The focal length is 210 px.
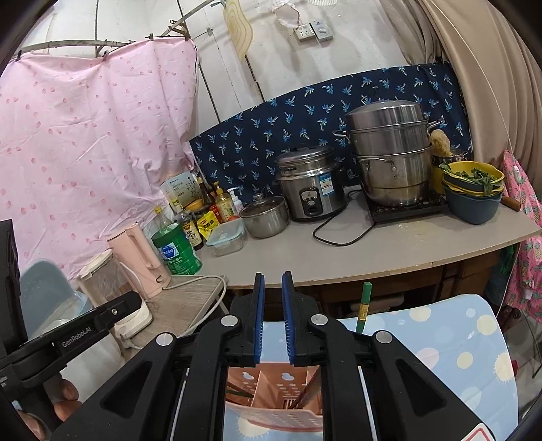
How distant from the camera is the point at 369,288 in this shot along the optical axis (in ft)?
0.571

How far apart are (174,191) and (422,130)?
1071 millimetres

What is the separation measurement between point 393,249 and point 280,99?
784 millimetres

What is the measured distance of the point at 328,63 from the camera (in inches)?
30.62

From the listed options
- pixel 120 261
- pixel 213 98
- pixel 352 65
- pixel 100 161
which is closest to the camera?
pixel 120 261

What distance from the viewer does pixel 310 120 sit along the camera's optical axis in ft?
2.794

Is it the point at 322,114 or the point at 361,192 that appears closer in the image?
the point at 322,114

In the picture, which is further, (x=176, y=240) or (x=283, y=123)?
(x=283, y=123)

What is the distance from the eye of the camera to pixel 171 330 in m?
0.436

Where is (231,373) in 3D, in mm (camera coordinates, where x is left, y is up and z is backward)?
(59, -207, -244)

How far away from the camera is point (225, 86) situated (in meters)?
0.962

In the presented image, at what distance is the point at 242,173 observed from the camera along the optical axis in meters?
1.111

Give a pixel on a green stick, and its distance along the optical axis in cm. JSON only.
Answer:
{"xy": [363, 305], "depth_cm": 17.6}

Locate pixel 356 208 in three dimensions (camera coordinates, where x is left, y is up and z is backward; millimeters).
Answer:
(-331, 79, -783)

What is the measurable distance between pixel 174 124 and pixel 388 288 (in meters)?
1.173

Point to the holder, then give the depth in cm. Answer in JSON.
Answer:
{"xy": [271, 397], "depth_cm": 22.5}

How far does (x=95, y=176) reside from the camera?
543 mm

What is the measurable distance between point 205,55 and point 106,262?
3.918 ft

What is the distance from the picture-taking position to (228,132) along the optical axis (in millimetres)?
986
